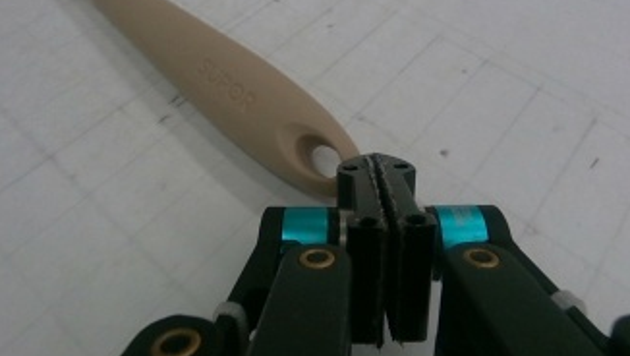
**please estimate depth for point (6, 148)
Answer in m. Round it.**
0.13 m.

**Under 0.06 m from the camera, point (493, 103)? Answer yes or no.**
No.

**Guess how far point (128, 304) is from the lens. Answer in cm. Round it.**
10 cm.

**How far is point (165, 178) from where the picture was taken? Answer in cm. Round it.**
12 cm.

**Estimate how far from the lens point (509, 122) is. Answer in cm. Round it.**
13 cm.

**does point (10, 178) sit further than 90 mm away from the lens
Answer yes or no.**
Yes.

